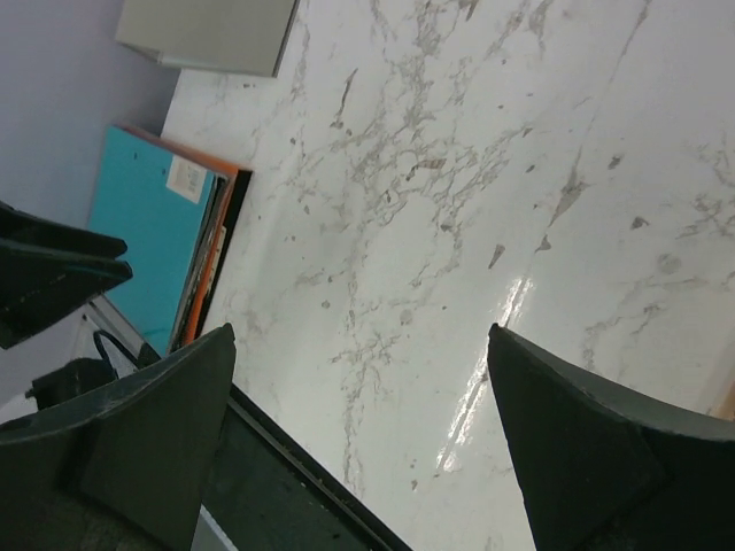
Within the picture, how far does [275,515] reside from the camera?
1.477ft

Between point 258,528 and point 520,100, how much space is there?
47.3 centimetres

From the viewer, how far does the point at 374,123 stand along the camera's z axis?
1.412 feet

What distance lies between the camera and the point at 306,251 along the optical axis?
0.467 meters

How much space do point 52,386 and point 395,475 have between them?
359 millimetres

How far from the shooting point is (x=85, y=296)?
0.999ft

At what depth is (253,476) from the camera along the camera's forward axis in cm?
47.5

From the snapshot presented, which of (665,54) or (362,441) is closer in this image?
(665,54)

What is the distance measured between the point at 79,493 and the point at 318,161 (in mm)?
430

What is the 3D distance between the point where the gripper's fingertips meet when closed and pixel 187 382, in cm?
5.7

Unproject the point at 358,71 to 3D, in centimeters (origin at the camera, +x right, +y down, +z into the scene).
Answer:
(-0.7, -20.6, 44.9)

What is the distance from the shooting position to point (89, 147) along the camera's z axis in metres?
0.676

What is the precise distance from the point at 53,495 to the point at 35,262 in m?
0.276

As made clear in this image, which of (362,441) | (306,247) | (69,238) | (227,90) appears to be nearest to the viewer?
(69,238)

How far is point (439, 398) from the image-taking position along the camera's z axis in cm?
36.3

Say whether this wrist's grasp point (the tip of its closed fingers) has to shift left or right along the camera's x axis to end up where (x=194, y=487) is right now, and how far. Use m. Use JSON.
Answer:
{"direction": "left", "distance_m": 0.042}

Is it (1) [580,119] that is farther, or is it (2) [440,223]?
(2) [440,223]

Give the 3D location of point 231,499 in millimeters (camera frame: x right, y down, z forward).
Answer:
(-147, 245, 489)

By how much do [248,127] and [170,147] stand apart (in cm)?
12.2

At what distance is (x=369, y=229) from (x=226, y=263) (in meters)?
0.213

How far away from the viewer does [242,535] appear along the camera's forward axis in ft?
1.547

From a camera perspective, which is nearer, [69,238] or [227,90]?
[69,238]

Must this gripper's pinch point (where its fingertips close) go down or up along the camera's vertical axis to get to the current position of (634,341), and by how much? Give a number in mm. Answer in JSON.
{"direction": "down", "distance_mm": 21}

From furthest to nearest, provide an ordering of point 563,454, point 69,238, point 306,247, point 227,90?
point 227,90 → point 306,247 → point 69,238 → point 563,454

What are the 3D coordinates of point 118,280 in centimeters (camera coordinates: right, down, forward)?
(-17.4, 0.3, 31.5)

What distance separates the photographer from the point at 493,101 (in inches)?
14.22

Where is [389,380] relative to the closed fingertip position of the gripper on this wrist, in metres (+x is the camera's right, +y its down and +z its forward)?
(0.023, 0.070, 0.243)
